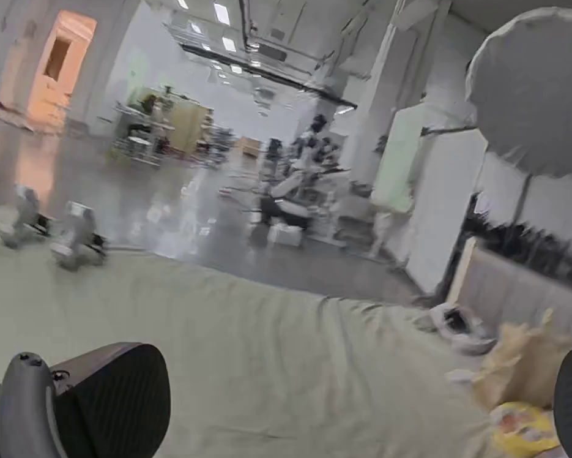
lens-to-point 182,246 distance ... 3.0 metres
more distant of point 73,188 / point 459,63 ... point 459,63
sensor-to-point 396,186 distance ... 4.3 metres
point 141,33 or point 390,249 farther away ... point 141,33
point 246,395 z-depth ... 0.7 metres
